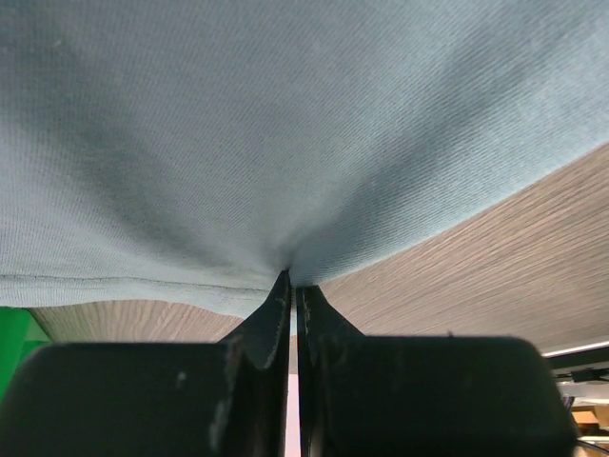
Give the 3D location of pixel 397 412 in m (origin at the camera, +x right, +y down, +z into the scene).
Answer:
(0.007, 0.015, 0.030)

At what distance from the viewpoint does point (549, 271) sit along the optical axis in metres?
0.149

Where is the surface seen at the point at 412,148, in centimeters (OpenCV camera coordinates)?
(2.4, -1.8, 8.4)

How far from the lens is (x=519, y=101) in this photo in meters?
0.071

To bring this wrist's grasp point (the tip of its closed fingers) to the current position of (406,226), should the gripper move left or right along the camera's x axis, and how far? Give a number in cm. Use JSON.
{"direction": "right", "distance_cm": 3.1}

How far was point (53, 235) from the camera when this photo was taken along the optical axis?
0.358ft

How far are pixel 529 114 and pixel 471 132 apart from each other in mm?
11

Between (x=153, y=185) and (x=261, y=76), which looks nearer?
(x=261, y=76)

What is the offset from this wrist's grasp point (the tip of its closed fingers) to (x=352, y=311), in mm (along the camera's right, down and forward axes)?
(28, 25, 49)

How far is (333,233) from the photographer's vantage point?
11.6cm

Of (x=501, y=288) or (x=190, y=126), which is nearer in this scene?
(x=190, y=126)

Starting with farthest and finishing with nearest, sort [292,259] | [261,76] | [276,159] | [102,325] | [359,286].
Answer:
[102,325], [359,286], [292,259], [276,159], [261,76]

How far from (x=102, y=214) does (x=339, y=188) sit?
6.6cm

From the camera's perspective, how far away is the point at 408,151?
0.085 metres

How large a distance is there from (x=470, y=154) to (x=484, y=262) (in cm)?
7.3

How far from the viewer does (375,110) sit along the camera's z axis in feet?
0.250

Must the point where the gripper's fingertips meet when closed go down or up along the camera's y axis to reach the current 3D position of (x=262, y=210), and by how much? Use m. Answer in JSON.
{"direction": "up", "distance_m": 0.024}

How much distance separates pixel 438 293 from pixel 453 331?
0.081m

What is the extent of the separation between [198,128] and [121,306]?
14.4 cm

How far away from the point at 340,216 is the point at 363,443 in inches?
3.27

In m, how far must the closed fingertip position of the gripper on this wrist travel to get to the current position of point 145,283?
0.061

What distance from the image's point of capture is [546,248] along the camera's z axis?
12.9 centimetres

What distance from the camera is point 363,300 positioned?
0.596ft

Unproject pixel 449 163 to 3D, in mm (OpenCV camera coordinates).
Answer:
(33, -15, 84)

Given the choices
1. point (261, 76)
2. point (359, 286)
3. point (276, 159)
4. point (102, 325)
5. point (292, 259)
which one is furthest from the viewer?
point (102, 325)

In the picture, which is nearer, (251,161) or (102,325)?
(251,161)

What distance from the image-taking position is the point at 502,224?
0.378ft
